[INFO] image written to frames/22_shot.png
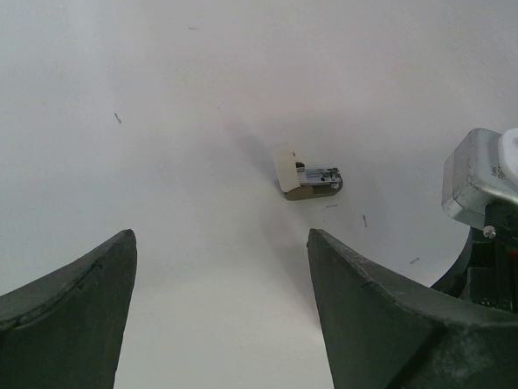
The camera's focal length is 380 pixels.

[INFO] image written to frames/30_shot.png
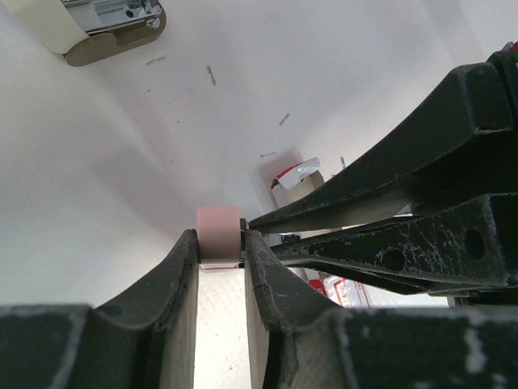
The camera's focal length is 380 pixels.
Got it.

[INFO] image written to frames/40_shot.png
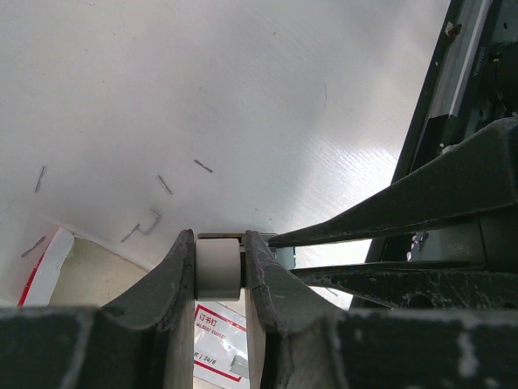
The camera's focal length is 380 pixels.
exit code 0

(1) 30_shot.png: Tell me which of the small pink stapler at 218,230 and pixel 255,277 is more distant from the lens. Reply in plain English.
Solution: Comparing pixel 255,277 and the small pink stapler at 218,230, the more distant object is the small pink stapler at 218,230.
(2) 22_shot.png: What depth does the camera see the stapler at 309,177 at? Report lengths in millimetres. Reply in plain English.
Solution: The estimated depth of the stapler at 309,177 from the camera is 350 mm.
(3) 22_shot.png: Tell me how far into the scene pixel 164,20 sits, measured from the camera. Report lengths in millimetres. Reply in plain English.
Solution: Relative to the camera, pixel 164,20 sits at a depth of 413 mm.
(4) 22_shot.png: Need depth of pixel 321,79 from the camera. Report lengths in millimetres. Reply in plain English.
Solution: Judging by eye, pixel 321,79 is 440 mm from the camera.
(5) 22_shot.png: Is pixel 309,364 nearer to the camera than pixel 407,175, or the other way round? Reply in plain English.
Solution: Of pixel 407,175 and pixel 309,364, the camera is closer to pixel 309,364.
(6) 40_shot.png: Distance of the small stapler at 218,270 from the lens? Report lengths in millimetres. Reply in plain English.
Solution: The distance between the lens and the small stapler at 218,270 is 123 mm.
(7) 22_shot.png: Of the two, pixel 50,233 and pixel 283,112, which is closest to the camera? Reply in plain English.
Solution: When pixel 50,233 and pixel 283,112 are compared by distance to the camera, the closer is pixel 50,233.
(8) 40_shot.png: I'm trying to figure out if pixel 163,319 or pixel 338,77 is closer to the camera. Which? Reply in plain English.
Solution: Looking at pixel 163,319 and pixel 338,77, what sits nearer the lens is pixel 163,319.
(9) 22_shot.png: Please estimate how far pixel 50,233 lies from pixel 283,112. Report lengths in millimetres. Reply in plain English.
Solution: distance from pixel 50,233 to pixel 283,112 is roughly 252 mm
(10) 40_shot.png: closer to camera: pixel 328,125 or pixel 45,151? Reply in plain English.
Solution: Depth-wise, of pixel 328,125 and pixel 45,151, the nearer is pixel 45,151.
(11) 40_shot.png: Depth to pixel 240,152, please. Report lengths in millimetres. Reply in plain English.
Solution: The distance between the camera and pixel 240,152 comes out to 220 mm.
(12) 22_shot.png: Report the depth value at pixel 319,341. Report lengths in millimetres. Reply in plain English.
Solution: The camera is separated from pixel 319,341 by 301 mm.
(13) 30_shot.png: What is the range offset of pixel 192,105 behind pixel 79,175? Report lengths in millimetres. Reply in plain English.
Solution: The depth offset of pixel 192,105 relative to pixel 79,175 is 42 mm.
